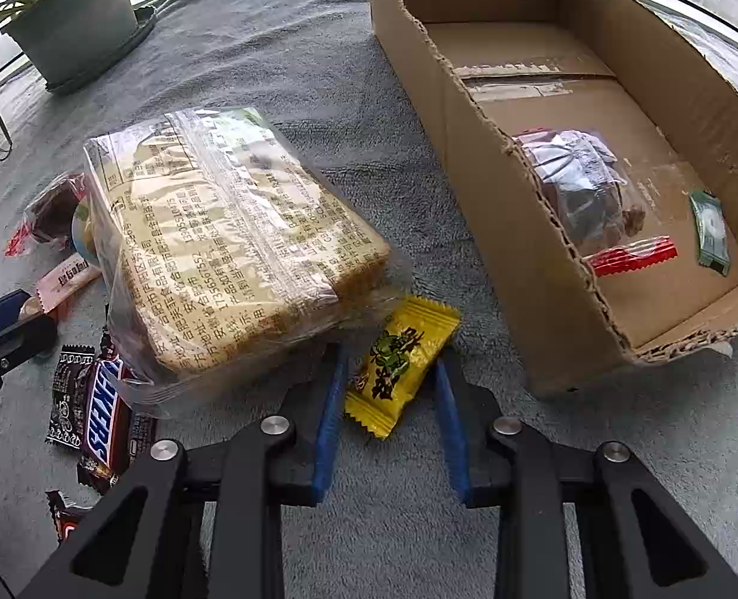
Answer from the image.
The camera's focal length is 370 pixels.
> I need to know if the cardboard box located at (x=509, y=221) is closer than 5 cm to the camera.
no
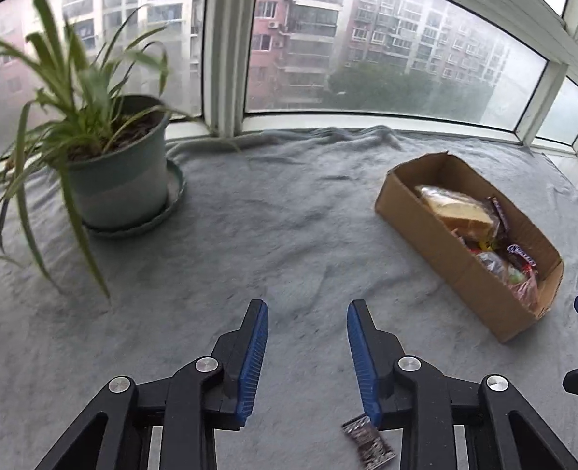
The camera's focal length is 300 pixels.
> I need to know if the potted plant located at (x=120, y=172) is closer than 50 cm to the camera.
yes
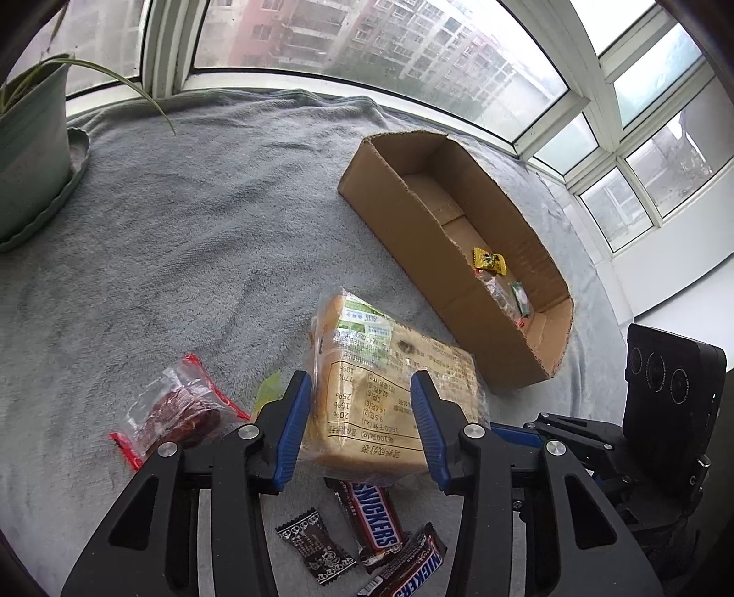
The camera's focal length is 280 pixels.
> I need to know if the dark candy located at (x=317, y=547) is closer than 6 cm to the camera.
no
